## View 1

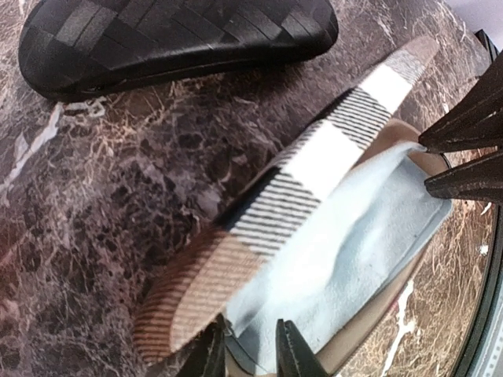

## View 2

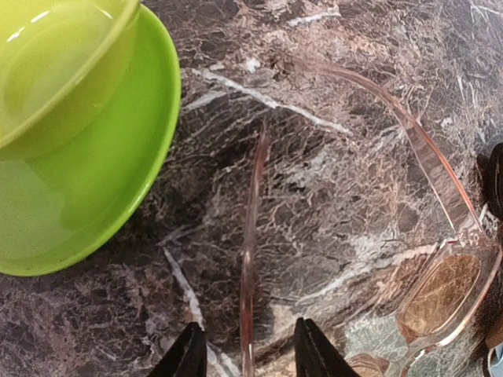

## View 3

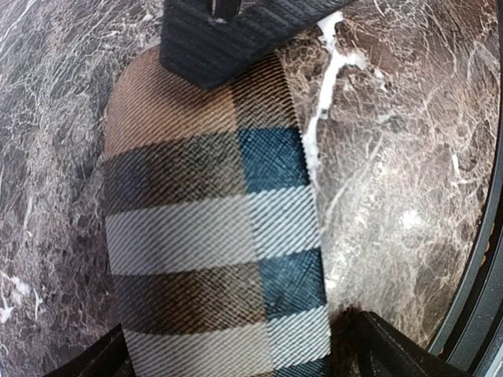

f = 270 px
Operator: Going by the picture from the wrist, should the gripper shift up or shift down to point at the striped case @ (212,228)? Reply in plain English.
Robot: For the fingers to point right at the striped case @ (212,228), the wrist-cam view says move up.
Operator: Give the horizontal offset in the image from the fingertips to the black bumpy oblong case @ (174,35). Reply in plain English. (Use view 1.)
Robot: With respect to the gripper tips, the lateral displacement of the black bumpy oblong case @ (174,35) is 1.2 inches to the left.
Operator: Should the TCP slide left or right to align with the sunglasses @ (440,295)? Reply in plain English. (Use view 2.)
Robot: To center on the sunglasses @ (440,295), the arm must translate right.
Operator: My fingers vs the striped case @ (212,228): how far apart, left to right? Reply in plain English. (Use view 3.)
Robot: To line the gripper up with the striped case @ (212,228), it needs to move 0.4 inches to the left.
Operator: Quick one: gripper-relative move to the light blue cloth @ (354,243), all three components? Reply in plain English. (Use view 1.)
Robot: The arm brings its fingertips to the light blue cloth @ (354,243) by translating the gripper 1.9 inches to the right, 0.7 inches up and 1.3 inches forward.
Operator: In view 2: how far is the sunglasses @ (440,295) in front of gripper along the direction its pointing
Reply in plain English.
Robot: Depth-wise, along the approach, the sunglasses @ (440,295) lies in front of the fingers by 1.1 inches.
